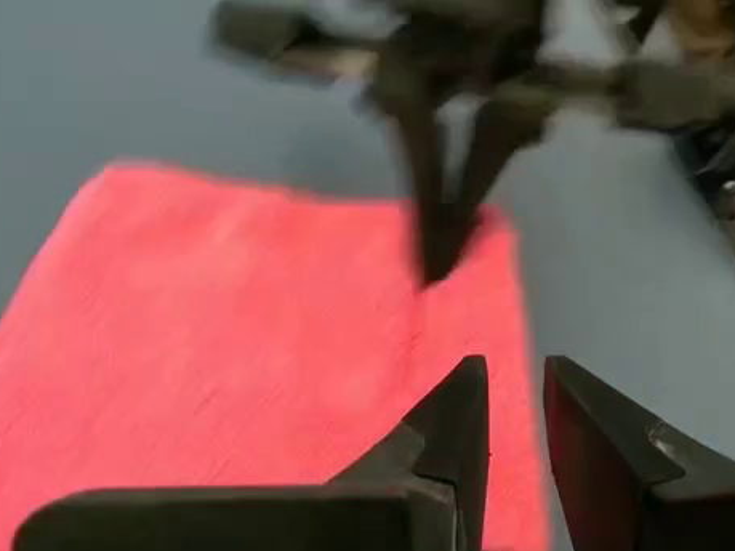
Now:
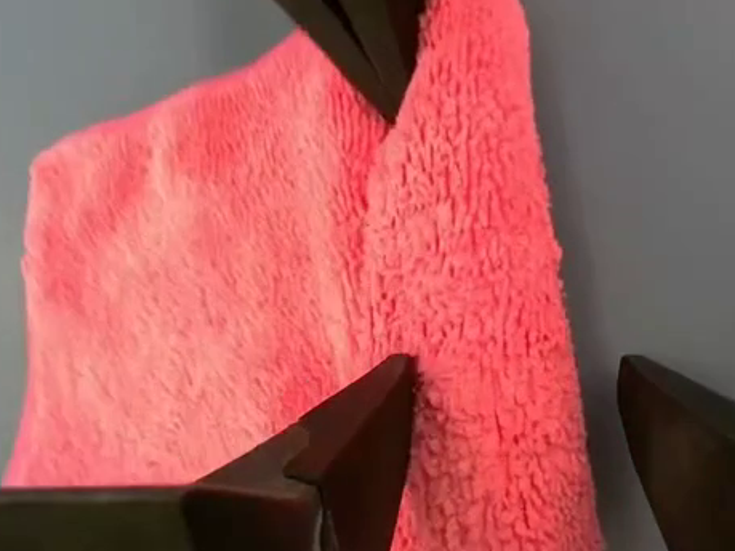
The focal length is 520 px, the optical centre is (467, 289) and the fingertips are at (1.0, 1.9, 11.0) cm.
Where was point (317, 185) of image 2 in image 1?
[369, 290]
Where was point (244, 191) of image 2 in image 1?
[303, 269]
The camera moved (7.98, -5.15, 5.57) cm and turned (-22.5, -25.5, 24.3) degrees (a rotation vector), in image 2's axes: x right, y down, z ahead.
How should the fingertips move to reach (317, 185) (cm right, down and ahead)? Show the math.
Same point in image 1: (369, 290)
Lens distortion: small
Corrected for the turn = (369, 290) rotated by (22.5, 25.5, -24.3) degrees = (565, 69)
Shift in x = 565 − 317 = 248 px
Pixels from centre = 565 − 467 = 98 px
Depth = (focal length × move right − pixels from centre × move ahead) ÷ shift = (520 × 7.98 − 98 × 5.57) ÷ 248 = (4149.6 − 545.86) ÷ 248 = 3603.74 ÷ 248 = 14.5 cm
Right of the camera = (x − centre x) × depth ÷ focal length = (317 − 467) × 14.5 ÷ 520 = -4.2 cm
Down from the camera = (y − centre y) × depth ÷ focal length = (185 − 289) × 14.5 ÷ 520 = -2.9 cm
From the fingertips = (right, down, depth) − fingertips = (-4.2, -2.9, 14.5) − (1.0, 1.9, 11.0) = (-5.2, -4.8, 3.5) cm
Is that point where the fingertips would close? no
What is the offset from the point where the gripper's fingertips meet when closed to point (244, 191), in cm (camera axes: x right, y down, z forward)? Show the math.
Same point in image 1: (303, 269)
Lens distortion: small
Corrected for the turn = (303, 269) rotated by (22.5, 25.5, -24.3) degrees = (494, 83)
Shift in x = 494 − 244 = 250 px
Pixels from centre = 494 − 467 = 27 px
Depth = (focal length × move right − pixels from centre × move ahead) ÷ shift = (520 × 7.98 − 27 × 5.57) ÷ 250 = (4149.6 − 150.39) ÷ 250 = 3999.21 ÷ 250 = 16.0 cm
Right of the camera = (x − centre x) × depth ÷ focal length = (244 − 467) × 16.0 ÷ 520 = -6.9 cm
Down from the camera = (y − centre y) × depth ÷ focal length = (191 − 289) × 16.0 ÷ 520 = -3.0 cm
From the fingertips = (right, down, depth) − fingertips = (-6.9, -3.0, 16.0) − (1.0, 1.9, 11.0) = (-7.9, -4.9, 5.0) cm
Is that point where the fingertips would close? no
